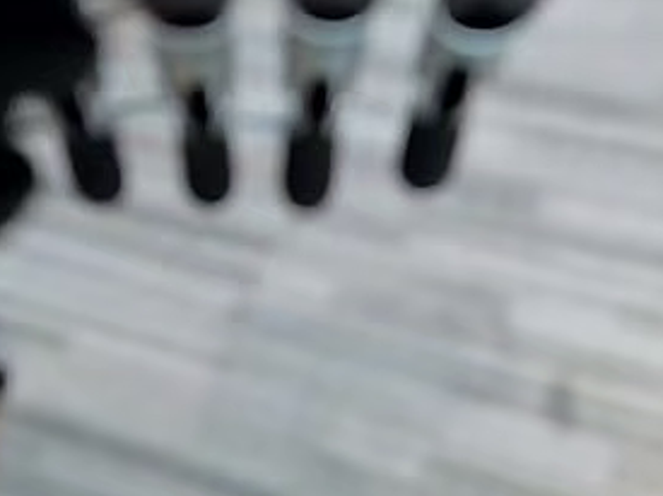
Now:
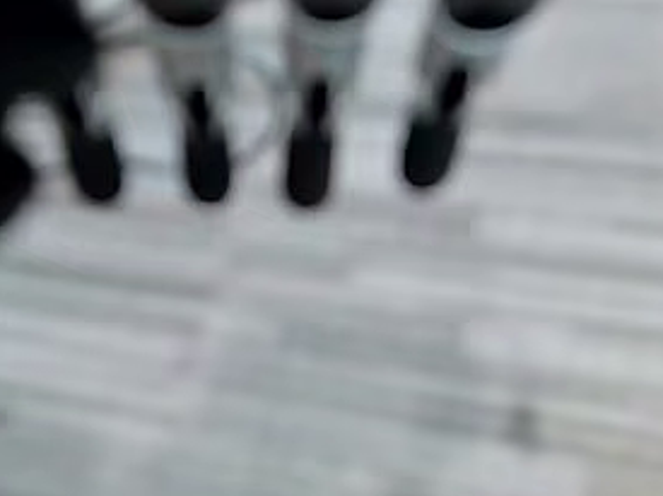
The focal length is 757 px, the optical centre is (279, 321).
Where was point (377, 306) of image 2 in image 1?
[430, 275]
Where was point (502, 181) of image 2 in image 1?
[567, 163]
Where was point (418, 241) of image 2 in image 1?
[476, 215]
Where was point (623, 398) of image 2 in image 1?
[660, 387]
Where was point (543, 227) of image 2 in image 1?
[601, 213]
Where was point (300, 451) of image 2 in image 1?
[343, 405]
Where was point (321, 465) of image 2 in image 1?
[363, 421]
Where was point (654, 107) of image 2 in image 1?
out of view
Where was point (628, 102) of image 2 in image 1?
out of view
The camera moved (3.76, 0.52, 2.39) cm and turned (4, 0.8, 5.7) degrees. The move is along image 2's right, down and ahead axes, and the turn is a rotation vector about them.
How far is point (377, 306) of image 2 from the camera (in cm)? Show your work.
In image 1: (430, 275)
Lens distortion: small
Without the rotation = (430, 275) rotated by (-4, -0.8, -5.7) degrees = (416, 314)
Shift in x = 416 - 377 = 39 px
Pixels from centre = 416 - 279 = 137 px
Depth = (focal length · move right - pixels from centre · move ahead) / shift = (757 · 3.76 - 137 · 2.39) / 39 = (2846.32 - 327.43) / 39 = 2518.89 / 39 = 64.6 cm
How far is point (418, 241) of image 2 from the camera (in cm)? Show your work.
In image 1: (476, 215)
Lens distortion: small
Without the rotation = (476, 215) rotated by (-4, -0.8, -5.7) degrees = (454, 250)
Shift in x = 454 - 418 = 36 px
Pixels from centre = 454 - 279 = 175 px
Depth = (focal length · move right - pixels from centre · move ahead) / shift = (757 · 3.76 - 175 · 2.39) / 36 = (2846.32 - 418.25) / 36 = 2428.07 / 36 = 67.4 cm
